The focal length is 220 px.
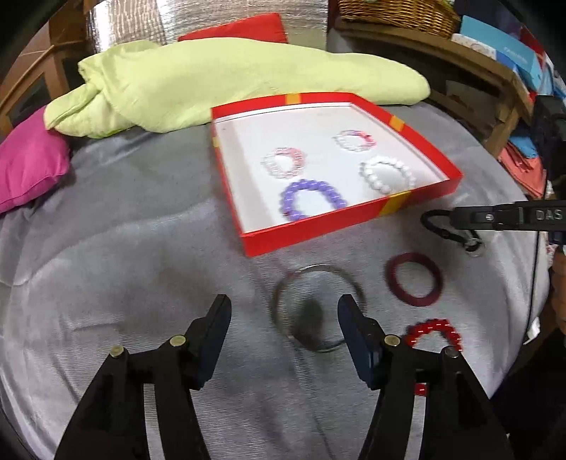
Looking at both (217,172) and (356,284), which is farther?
(217,172)

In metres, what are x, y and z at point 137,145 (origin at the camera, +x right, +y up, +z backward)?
(-0.273, 0.182, -0.311)

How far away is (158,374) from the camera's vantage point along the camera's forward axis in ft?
0.18

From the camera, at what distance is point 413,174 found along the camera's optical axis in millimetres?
219

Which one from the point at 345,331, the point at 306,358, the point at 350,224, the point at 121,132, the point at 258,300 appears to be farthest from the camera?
the point at 121,132

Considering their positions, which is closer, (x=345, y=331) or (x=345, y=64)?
(x=345, y=331)

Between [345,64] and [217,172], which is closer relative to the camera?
[217,172]

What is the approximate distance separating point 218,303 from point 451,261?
7.83 inches

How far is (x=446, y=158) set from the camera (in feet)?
0.67

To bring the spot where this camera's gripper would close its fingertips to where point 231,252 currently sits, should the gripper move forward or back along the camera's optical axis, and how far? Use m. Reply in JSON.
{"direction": "forward", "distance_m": 0.043}

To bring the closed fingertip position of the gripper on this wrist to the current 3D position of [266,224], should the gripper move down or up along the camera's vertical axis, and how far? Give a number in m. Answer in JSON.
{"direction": "up", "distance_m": 0.050}

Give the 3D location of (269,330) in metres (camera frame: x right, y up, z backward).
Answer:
(-0.009, -0.058, -0.137)

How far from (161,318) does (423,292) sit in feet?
0.67

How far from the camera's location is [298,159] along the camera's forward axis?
0.759 feet

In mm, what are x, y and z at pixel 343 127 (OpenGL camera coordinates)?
(91, 171, -280)

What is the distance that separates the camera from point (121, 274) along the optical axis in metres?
0.16

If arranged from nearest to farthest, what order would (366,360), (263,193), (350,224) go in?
(366,360) → (350,224) → (263,193)

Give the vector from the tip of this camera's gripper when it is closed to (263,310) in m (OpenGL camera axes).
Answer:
(-0.013, -0.012, -0.014)

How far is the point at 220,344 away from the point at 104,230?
21.5 cm

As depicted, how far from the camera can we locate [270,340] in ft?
0.44

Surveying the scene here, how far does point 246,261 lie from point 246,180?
0.306 ft

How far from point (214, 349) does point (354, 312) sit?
6.6 cm

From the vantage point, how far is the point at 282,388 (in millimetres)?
115

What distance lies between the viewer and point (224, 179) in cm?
18.8

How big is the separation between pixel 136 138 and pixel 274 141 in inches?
11.23

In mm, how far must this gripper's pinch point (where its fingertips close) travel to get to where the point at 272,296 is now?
21

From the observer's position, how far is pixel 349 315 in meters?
0.10
